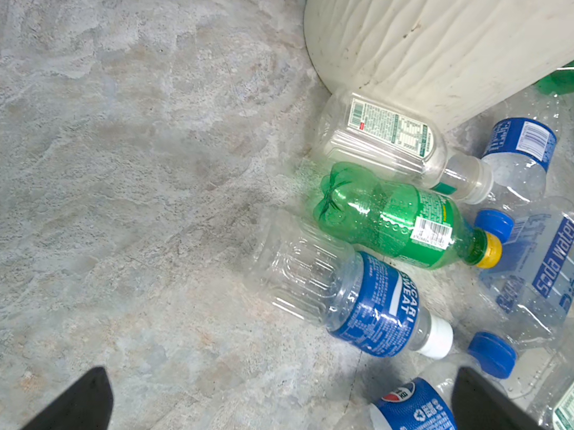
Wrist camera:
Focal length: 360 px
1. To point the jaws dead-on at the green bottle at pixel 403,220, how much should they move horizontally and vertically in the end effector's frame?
Right 3.8 inches and down 2.5 inches.
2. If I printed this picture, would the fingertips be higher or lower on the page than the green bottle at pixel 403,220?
Lower.
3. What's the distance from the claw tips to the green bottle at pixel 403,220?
8.1 inches.
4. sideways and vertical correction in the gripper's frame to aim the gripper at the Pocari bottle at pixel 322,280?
Right 1.2 inches and down 3.2 inches.
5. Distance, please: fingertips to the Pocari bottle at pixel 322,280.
6.1 inches.
